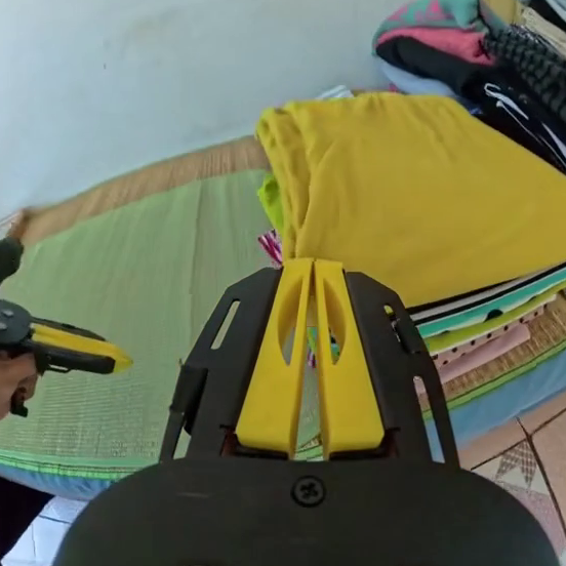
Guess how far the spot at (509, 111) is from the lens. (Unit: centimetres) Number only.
45.0

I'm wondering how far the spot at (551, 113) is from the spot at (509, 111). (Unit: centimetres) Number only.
10.7

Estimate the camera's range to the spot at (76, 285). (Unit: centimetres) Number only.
67.2

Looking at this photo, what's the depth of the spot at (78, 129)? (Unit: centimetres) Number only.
90.2

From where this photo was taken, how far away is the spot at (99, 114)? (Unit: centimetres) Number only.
88.8

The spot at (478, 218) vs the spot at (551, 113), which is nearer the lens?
spot at (478, 218)

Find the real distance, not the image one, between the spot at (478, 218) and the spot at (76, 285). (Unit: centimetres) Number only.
87.3

